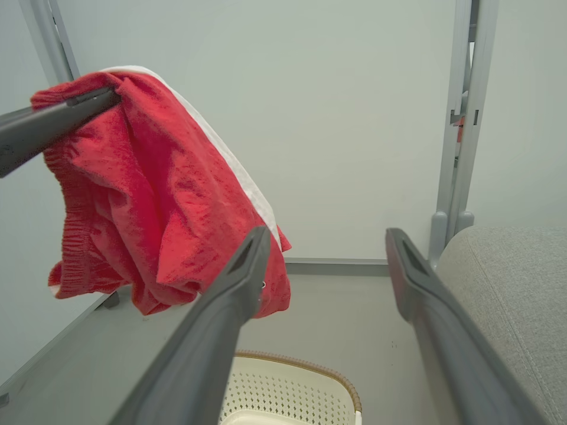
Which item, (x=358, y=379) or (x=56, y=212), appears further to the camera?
(x=56, y=212)

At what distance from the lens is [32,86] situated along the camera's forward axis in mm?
711

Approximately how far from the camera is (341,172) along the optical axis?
2.511 feet

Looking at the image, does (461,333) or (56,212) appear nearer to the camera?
(461,333)

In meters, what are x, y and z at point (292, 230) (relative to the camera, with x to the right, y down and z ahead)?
(0.027, 0.056, 0.877)

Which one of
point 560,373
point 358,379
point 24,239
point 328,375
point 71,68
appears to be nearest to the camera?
point 560,373

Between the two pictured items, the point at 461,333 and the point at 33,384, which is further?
the point at 33,384

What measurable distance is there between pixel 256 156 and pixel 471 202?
0.58 metres

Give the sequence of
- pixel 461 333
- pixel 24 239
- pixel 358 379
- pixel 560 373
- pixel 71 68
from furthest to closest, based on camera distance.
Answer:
pixel 71 68 > pixel 24 239 > pixel 358 379 > pixel 560 373 > pixel 461 333

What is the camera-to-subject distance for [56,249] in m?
0.75

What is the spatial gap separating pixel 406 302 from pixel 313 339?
2.290ft

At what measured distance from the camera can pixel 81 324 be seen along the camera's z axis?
2.973 ft

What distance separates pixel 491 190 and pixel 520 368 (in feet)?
1.83

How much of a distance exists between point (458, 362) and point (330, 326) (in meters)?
0.74

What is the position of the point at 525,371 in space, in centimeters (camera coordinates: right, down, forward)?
(23.2, 15.4, 24.7)

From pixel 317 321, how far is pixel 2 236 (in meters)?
0.73

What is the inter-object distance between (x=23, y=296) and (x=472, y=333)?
0.89 meters

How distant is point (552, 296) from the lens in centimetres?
28.8

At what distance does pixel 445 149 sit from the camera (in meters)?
0.67

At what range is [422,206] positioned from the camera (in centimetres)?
74.5

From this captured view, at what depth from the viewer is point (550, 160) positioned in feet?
2.01

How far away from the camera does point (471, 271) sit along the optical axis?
0.40 metres

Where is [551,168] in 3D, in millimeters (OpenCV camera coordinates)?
(643, -106, 618)
